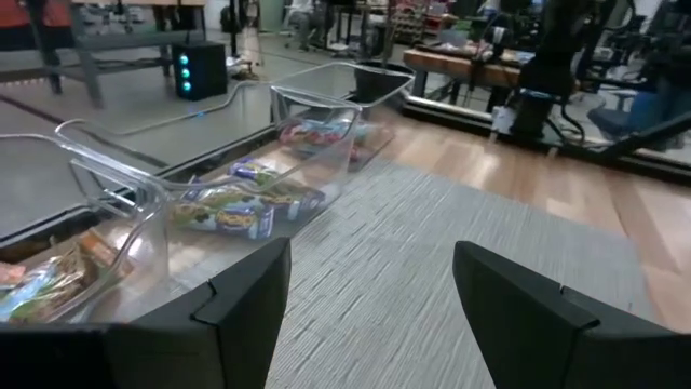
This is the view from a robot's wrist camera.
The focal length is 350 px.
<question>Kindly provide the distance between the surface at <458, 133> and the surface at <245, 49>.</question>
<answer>Somewhere around 332.9 cm.</answer>
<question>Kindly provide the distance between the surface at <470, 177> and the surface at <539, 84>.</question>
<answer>Somewhere around 24.0 cm.</answer>
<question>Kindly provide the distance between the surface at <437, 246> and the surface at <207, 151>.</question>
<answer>Somewhere around 34.7 cm.</answer>
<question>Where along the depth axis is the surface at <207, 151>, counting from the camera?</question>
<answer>Estimated at 50.5 cm.</answer>
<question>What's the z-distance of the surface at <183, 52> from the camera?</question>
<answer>286.9 cm.</answer>
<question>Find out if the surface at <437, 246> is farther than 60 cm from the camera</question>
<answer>No.</answer>
